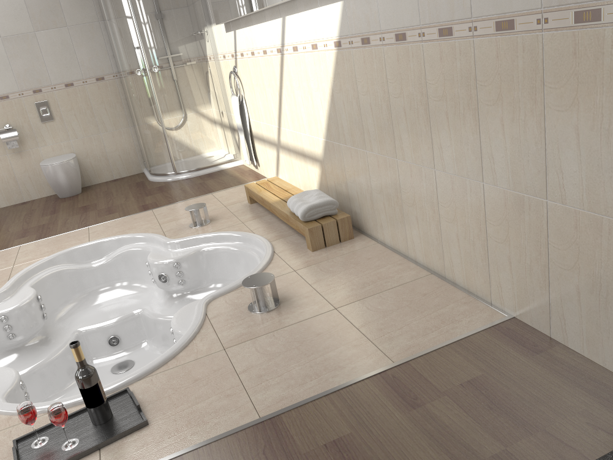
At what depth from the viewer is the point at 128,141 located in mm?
5820

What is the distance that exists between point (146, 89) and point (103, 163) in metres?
1.18

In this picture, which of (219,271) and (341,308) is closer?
(341,308)

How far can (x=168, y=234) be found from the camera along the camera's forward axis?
371 centimetres

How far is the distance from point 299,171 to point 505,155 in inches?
85.5

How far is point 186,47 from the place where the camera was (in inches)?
196

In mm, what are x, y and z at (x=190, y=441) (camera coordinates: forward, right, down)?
(1702, -362, 664)

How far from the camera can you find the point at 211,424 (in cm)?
176

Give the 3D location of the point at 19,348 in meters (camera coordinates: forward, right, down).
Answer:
(3.26, -1.72, 0.71)

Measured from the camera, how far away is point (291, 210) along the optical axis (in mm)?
3163

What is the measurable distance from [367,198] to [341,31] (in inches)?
34.0

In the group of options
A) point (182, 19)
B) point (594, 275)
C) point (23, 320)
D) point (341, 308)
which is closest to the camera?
point (594, 275)

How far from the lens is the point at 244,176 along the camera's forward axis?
4944 millimetres

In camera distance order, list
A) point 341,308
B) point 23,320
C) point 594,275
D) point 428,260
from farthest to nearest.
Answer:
point 23,320 → point 428,260 → point 341,308 → point 594,275

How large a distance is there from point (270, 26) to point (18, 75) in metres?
3.10

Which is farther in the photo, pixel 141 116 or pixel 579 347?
pixel 141 116

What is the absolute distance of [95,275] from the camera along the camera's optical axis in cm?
381

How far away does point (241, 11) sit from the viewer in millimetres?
3776

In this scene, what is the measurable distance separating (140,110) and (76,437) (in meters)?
3.92

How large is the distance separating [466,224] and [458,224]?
0.05 metres

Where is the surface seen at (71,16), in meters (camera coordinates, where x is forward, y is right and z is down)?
(5.33, -2.31, -2.09)

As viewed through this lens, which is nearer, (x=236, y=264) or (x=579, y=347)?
(x=579, y=347)

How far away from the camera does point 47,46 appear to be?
5.31 m
